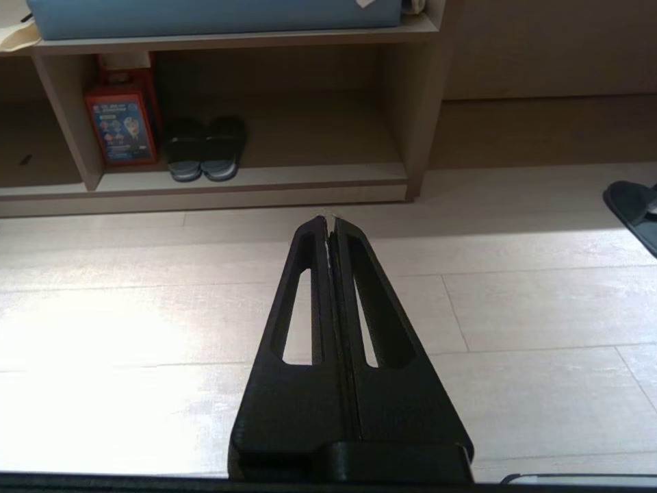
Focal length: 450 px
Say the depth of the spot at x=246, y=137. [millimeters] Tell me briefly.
From the viewpoint of this photo, the spot at x=246, y=137 is 1237 millimeters away.
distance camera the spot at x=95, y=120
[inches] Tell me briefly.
The estimated depth of the spot at x=95, y=120 from the camera is 40.5 inches.
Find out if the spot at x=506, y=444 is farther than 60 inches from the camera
No.
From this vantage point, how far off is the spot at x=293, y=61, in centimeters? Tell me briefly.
The spot at x=293, y=61 sits 137.3 centimeters from the camera.
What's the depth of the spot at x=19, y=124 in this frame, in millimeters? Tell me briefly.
The camera is separated from the spot at x=19, y=124 by 1245 millimeters.
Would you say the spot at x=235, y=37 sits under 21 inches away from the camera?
No.
